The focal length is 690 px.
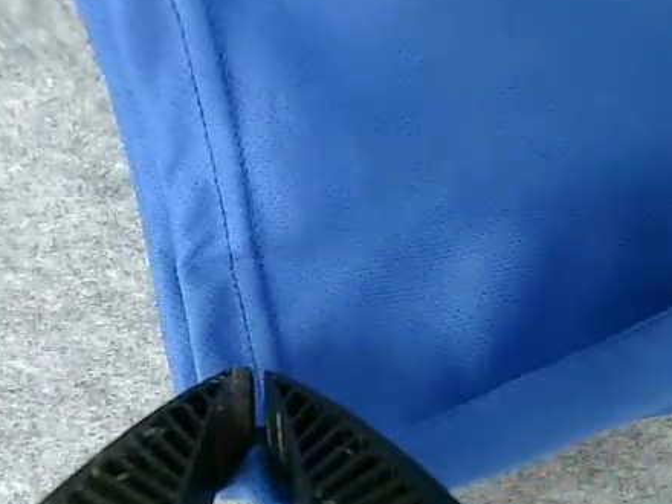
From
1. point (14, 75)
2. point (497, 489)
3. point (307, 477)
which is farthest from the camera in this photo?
point (497, 489)

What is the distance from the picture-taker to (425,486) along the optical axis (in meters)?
0.10

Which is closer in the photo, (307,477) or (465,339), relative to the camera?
(307,477)

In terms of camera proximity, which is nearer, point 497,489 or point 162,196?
point 162,196

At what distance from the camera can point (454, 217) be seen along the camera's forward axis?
16.4cm

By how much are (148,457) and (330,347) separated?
78 mm

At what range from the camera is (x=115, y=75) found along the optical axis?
0.15 meters

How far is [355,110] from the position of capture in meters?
0.16

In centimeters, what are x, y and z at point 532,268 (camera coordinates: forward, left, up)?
(16.9, -4.6, -0.4)

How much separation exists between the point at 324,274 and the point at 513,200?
4.7 centimetres

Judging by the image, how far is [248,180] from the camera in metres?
0.16

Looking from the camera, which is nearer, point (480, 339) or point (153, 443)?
point (153, 443)

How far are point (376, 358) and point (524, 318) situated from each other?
0.122ft

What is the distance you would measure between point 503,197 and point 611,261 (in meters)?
0.03

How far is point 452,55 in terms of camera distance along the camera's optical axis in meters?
0.16

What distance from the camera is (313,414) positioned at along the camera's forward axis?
0.388 ft

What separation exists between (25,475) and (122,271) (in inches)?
3.40

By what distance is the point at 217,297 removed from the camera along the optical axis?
16.4cm

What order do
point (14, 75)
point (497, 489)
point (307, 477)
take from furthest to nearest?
point (497, 489) → point (14, 75) → point (307, 477)

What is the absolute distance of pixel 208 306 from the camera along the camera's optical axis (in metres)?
0.17

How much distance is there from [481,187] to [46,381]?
13.2cm

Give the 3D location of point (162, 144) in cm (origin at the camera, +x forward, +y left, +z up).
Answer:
(15.9, 4.0, 2.5)

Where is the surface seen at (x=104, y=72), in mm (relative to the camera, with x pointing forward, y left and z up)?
(153, 52, 40)
